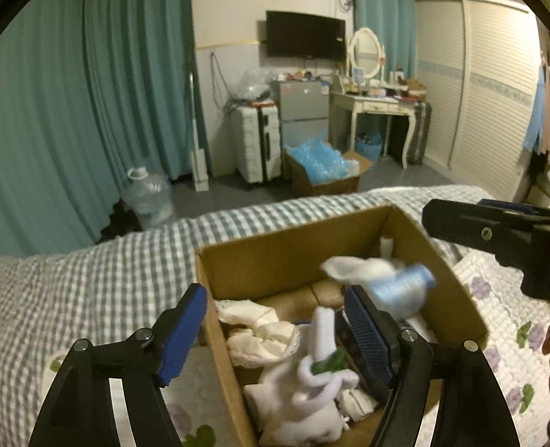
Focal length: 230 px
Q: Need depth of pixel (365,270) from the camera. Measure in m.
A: Maybe 0.209 metres.
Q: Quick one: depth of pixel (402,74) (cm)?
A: Estimated at 179.1 centimetres.
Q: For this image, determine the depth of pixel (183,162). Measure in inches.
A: 74.9 inches from the camera.
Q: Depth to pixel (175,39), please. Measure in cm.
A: Roughly 127.2 centimetres.
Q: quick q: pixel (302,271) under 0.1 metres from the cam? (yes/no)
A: no
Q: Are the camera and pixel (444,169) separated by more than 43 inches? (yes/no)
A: yes
